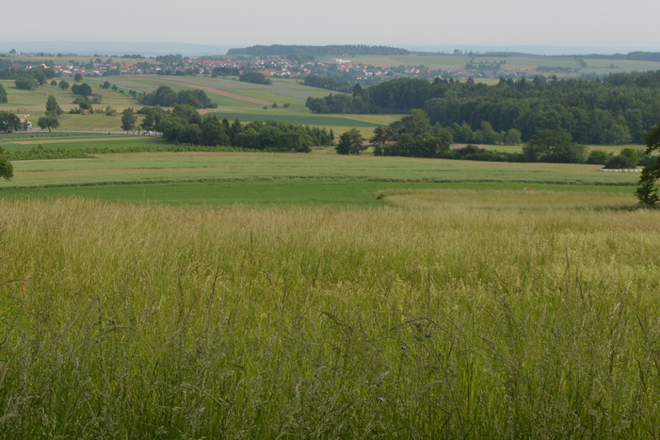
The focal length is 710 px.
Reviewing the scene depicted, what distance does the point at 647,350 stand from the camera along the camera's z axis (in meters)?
3.61

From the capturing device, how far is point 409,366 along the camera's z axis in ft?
12.2

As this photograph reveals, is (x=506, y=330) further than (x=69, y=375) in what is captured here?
Yes

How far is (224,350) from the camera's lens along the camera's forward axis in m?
3.44

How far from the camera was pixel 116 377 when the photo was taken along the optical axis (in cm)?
309

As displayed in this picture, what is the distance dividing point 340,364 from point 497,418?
26.8 inches

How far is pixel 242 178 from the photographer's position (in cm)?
6884

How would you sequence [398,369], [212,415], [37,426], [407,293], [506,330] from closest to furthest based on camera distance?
[37,426]
[212,415]
[398,369]
[506,330]
[407,293]

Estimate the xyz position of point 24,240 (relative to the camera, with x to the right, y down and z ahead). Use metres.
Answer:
(-3.12, 0.23, 6.92)

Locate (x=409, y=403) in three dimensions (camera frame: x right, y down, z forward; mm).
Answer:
(279, 714, 3094)

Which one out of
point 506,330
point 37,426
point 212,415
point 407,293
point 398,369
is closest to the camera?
point 37,426

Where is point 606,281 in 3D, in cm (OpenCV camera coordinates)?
(242, 50, 727)

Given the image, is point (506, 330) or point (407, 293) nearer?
point (506, 330)

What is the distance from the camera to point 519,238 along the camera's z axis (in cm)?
1107

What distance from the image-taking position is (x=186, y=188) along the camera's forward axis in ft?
198

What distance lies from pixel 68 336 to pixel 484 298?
3615 mm

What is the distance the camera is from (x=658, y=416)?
3402 millimetres

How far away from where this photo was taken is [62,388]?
9.59 ft

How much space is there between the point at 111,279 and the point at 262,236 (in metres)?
3.86

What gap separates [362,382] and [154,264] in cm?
343

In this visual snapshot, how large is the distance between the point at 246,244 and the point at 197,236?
739 mm

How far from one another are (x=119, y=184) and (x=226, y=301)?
58876 mm

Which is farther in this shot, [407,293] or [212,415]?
[407,293]
